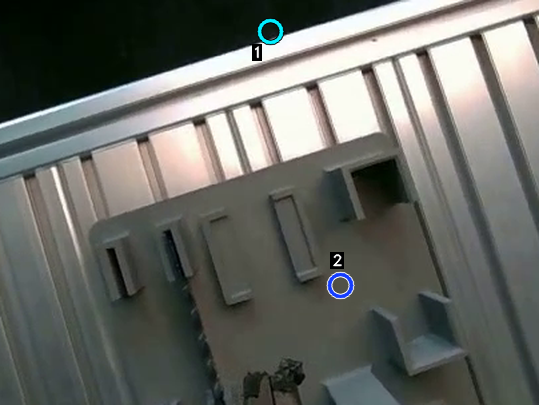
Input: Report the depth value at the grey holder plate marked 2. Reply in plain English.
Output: Around 14 inches.
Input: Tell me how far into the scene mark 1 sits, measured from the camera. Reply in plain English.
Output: I'd say 44 inches.
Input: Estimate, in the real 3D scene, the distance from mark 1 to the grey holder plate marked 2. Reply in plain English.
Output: I'd say 35 inches.
